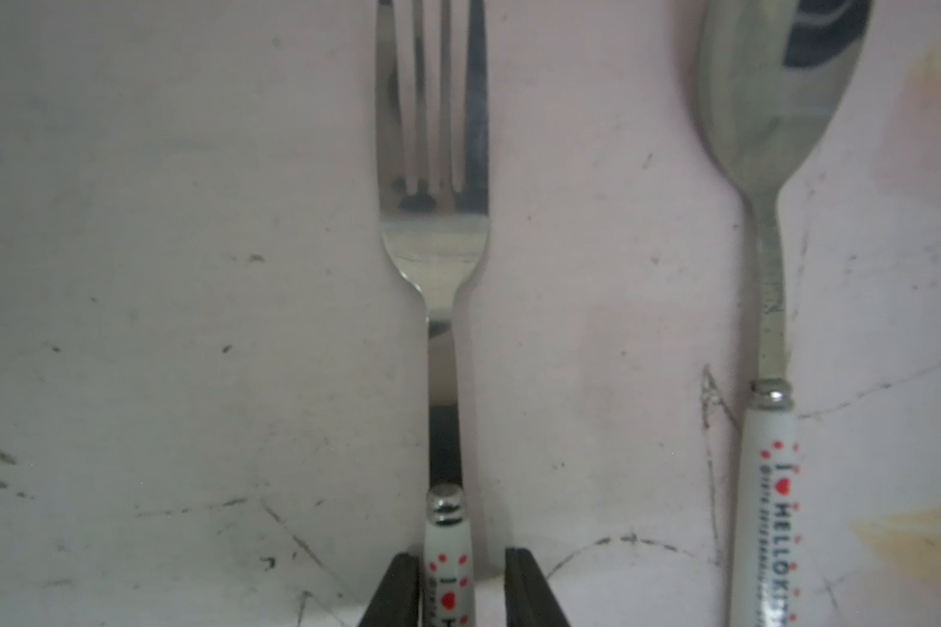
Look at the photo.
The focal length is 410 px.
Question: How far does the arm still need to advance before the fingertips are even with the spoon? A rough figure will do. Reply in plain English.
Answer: About 0.03 m along the axis.

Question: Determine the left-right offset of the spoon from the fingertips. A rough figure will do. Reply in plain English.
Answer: Probably 0.06 m right.

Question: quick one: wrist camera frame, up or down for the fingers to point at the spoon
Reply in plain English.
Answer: Head up to aim at the spoon.

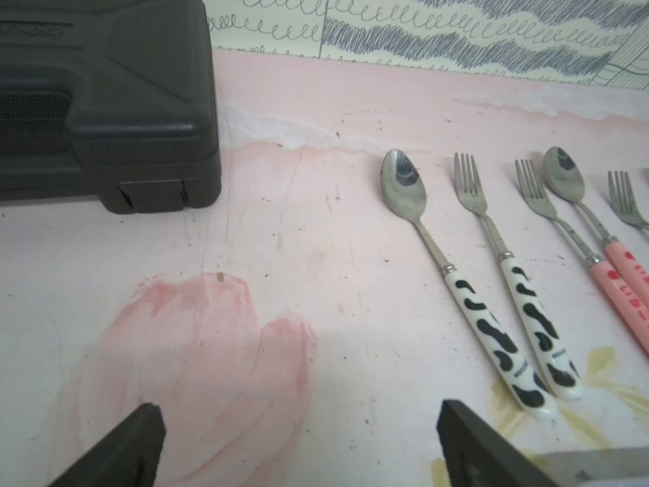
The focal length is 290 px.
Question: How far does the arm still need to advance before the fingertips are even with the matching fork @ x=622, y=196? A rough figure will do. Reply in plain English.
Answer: About 0.19 m along the axis.

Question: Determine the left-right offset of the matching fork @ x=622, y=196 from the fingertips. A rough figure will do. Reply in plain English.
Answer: Probably 0.29 m right.

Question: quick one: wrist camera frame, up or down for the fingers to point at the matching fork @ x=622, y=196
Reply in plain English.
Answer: Head up to aim at the matching fork @ x=622, y=196.

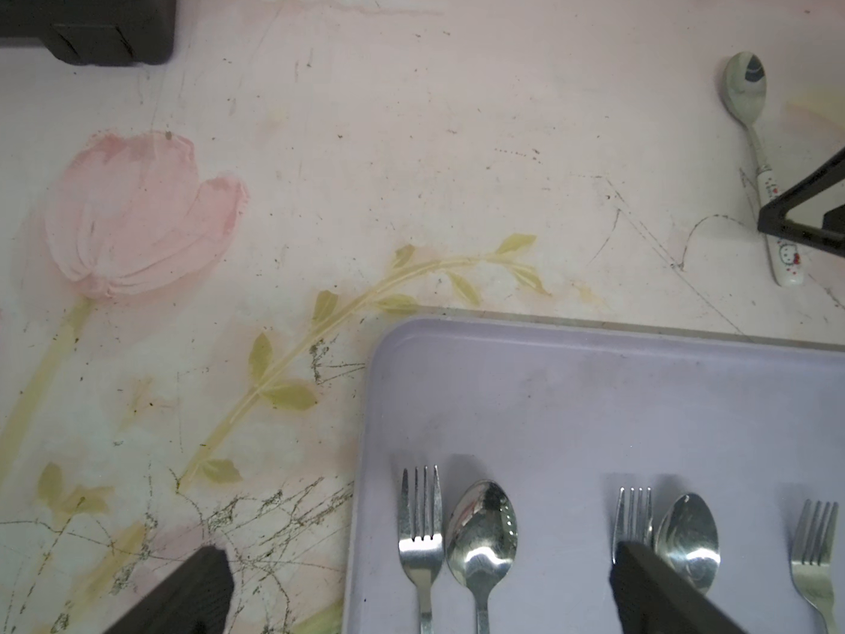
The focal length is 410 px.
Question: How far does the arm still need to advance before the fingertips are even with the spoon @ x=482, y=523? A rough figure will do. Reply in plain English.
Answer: About 0.08 m along the axis.

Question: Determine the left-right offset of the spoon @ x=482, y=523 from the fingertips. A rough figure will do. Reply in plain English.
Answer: Probably 0.03 m right.

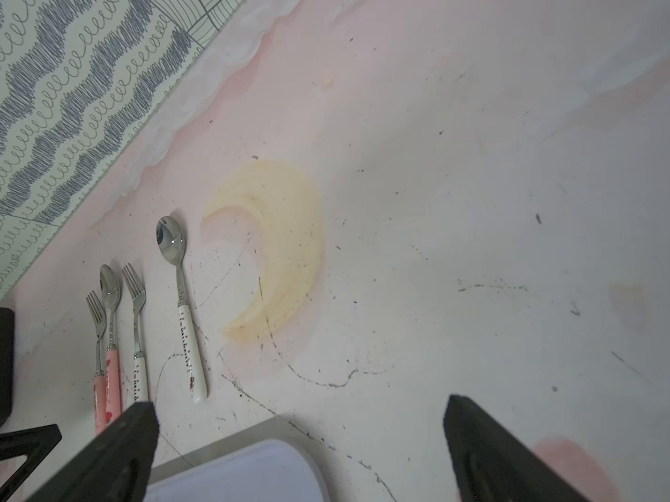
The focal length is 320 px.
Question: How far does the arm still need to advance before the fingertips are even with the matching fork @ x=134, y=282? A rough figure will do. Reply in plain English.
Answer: About 0.24 m along the axis.

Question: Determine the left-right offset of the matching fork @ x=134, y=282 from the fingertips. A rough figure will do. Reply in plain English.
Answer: Probably 0.19 m left.

